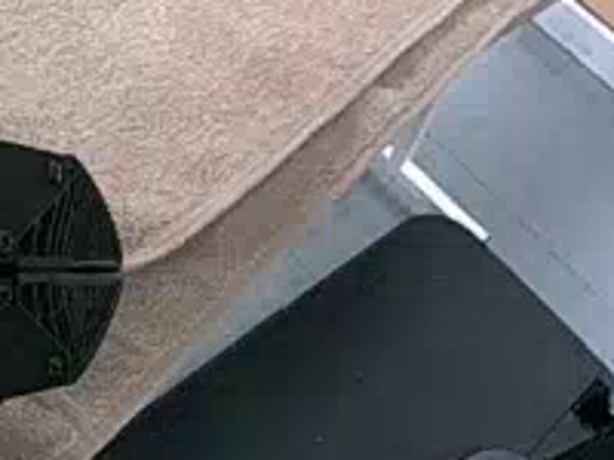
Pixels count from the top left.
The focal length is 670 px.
Prompt: If you measured from the camera, would the surface at (142,19) or the surface at (526,157) be closer?
Response: The surface at (142,19)

Prompt: If you measured from the camera, would the surface at (455,102) or the surface at (330,256) be closer?
Response: The surface at (330,256)

Prompt: distance camera the surface at (376,228)
(Unit: m)
Response: Roughly 1.2 metres

